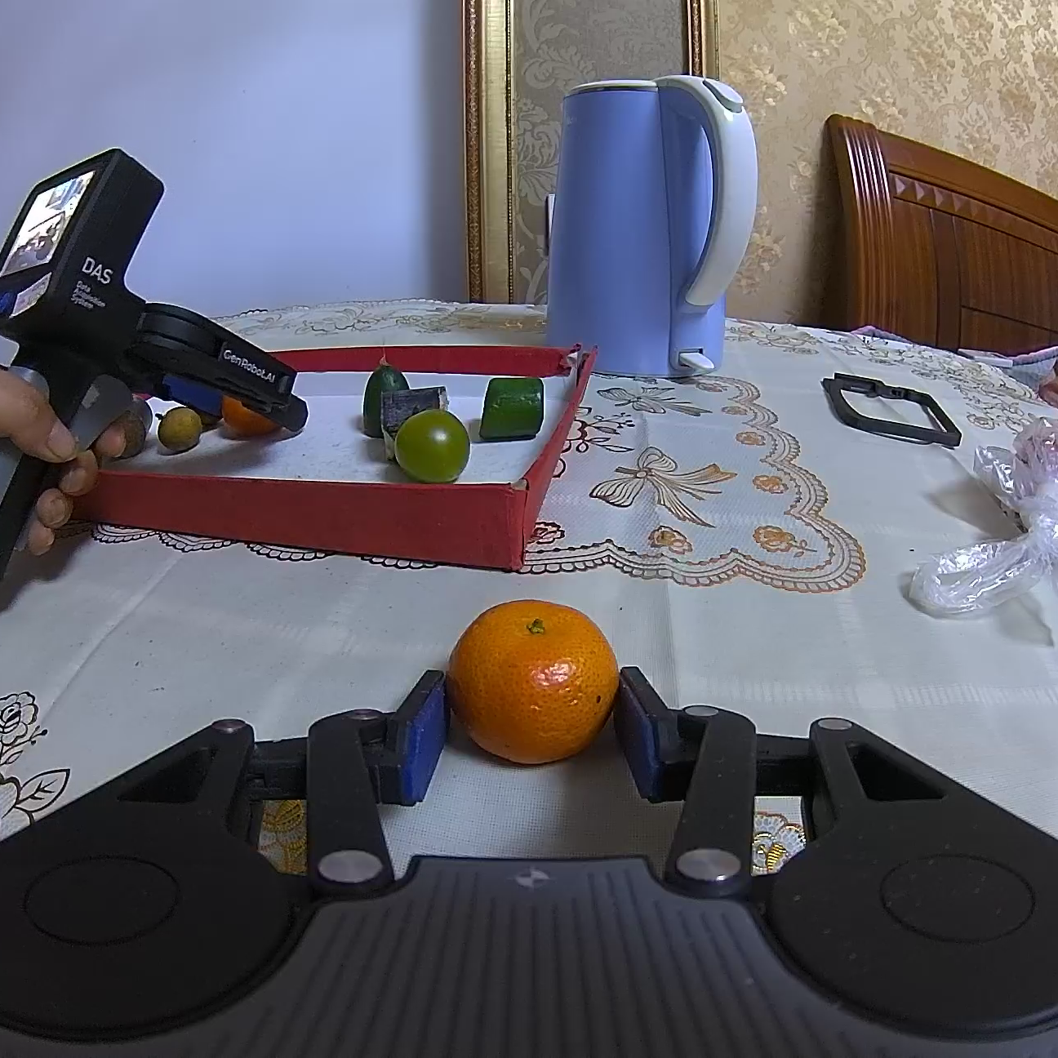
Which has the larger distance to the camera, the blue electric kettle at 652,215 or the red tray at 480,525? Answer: The blue electric kettle
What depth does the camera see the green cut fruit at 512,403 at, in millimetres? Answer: Approximately 313 mm
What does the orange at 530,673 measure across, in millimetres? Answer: Approximately 37 mm
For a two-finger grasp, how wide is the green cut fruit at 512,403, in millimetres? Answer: Approximately 31 mm
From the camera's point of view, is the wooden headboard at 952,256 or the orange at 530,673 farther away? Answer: The wooden headboard
